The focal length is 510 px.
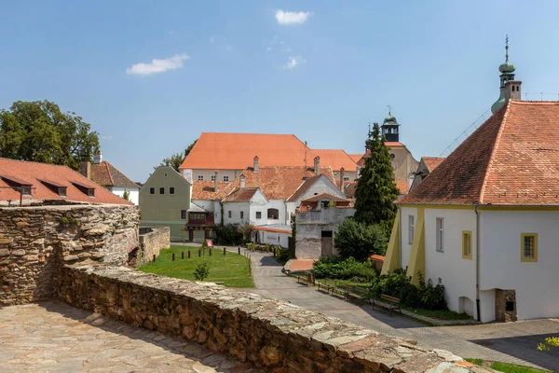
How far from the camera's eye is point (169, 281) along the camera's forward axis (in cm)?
866

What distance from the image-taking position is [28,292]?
10.2 m

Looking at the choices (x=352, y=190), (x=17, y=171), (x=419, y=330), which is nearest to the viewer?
(x=419, y=330)

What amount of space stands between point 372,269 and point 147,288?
77.4 ft

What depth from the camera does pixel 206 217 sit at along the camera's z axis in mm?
63656

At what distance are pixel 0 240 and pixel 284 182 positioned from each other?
5407 centimetres

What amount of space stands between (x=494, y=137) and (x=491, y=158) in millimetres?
1777

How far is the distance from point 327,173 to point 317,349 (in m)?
58.6

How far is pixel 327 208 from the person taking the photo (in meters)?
38.4

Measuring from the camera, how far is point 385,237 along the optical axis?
33.5 meters

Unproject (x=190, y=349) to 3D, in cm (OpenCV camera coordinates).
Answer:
(-123, 225, 706)

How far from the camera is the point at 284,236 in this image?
163 feet

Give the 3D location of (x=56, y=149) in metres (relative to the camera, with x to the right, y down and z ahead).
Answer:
(-22.42, -3.70, 51.16)

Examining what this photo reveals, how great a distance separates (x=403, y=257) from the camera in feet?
89.1

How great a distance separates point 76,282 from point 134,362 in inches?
163

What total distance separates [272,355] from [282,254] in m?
36.7

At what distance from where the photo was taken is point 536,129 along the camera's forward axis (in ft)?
72.6

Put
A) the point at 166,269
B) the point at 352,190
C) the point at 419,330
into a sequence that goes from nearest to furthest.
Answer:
the point at 419,330, the point at 166,269, the point at 352,190

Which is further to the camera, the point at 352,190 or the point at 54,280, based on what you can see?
the point at 352,190

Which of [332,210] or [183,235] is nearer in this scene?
[332,210]

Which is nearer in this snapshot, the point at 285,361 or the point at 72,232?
the point at 285,361

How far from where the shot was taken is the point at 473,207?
62.7 ft

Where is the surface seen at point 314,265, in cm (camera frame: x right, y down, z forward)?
(225, 507, 3278)
